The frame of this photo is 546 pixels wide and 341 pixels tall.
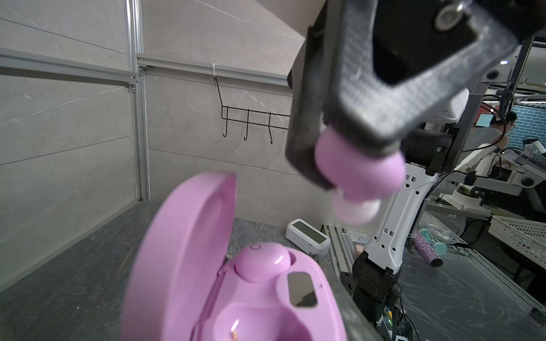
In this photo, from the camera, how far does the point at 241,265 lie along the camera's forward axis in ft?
0.227

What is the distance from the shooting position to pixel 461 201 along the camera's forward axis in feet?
3.397

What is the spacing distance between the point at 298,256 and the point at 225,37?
68.9cm

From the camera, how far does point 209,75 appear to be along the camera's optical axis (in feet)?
2.107

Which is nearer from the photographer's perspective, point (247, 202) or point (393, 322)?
point (393, 322)

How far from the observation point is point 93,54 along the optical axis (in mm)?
514

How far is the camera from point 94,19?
505mm

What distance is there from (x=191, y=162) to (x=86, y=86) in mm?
350

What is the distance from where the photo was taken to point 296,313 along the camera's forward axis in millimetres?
55

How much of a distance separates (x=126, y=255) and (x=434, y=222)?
3.955 ft

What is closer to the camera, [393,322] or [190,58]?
[393,322]

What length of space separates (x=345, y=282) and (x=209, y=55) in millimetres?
704

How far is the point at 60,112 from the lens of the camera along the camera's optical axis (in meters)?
0.464

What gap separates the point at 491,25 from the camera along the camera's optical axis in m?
0.063

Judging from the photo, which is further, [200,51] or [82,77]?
[200,51]

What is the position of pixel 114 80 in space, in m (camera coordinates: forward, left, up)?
(0.589, 0.492, 0.234)

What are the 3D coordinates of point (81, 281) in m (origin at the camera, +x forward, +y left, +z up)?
(0.417, 0.420, -0.247)

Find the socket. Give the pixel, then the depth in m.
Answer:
(254, 322), 0.056 m
